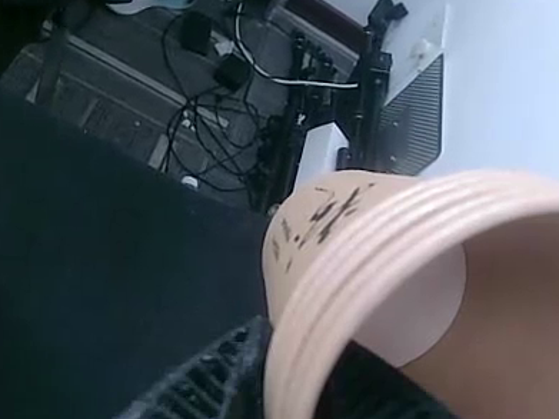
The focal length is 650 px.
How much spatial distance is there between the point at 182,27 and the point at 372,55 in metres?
0.458

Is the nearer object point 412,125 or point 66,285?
point 66,285

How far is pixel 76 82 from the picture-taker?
4.551 feet

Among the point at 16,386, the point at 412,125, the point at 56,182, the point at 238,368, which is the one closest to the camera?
the point at 238,368

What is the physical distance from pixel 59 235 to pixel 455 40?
3.708 ft

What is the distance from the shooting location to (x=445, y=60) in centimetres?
132.0

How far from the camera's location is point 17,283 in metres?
0.328

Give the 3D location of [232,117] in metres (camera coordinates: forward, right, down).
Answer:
(1.536, -0.108, -0.211)

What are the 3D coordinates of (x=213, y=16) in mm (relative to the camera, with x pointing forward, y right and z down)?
(1660, -159, -474)

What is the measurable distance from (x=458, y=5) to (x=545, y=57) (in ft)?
1.176

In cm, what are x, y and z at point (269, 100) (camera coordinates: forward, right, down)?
(161.3, -2.3, -26.4)

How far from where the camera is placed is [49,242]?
345mm

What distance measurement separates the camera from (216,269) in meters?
0.383

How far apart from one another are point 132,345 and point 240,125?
122.9 centimetres

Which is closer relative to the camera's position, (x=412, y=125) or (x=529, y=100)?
(x=529, y=100)

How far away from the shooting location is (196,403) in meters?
0.108

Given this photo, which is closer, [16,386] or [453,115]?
[16,386]

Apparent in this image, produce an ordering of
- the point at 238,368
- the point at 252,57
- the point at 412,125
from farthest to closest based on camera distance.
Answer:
the point at 252,57 → the point at 412,125 → the point at 238,368

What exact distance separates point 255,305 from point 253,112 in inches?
48.26

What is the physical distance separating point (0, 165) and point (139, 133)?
41.82 inches

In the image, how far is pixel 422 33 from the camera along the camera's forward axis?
4.730 ft

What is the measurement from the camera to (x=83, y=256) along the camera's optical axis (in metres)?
0.350

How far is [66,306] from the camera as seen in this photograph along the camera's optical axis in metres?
0.333
